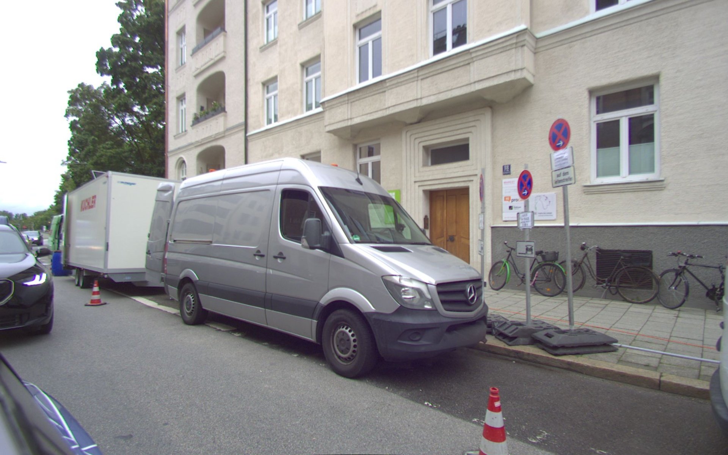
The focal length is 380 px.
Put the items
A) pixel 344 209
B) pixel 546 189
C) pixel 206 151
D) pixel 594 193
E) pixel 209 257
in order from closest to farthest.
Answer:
pixel 344 209 < pixel 209 257 < pixel 594 193 < pixel 546 189 < pixel 206 151

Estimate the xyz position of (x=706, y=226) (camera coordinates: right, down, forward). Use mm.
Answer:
(6227, 6, 6757)

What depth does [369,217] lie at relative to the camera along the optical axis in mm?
6286

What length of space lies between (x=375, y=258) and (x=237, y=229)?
8.27 ft

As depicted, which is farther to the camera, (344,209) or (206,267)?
(206,267)

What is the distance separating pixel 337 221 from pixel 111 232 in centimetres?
716

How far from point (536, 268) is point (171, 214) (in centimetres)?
781

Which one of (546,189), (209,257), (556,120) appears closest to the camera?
(556,120)

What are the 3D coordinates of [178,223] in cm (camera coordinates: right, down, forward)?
(-323, -5, 681)

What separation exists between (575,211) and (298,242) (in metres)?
6.61

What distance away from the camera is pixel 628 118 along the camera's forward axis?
25.6ft

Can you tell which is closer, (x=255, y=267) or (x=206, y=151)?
(x=255, y=267)

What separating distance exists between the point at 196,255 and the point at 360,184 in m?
3.13

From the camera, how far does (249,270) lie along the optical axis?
16.8 feet

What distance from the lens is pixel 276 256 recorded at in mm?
4889

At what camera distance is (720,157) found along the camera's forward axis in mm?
6707

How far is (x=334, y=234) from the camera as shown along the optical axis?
4110mm

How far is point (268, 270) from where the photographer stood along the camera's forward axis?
4.74 metres

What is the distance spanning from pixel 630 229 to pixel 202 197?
8153 mm

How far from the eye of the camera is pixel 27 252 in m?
6.42

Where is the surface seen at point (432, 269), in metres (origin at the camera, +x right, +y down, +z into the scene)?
(0.75, 0.42, 3.81)

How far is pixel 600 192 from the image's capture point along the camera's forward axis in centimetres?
792

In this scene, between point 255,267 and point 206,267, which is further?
point 206,267
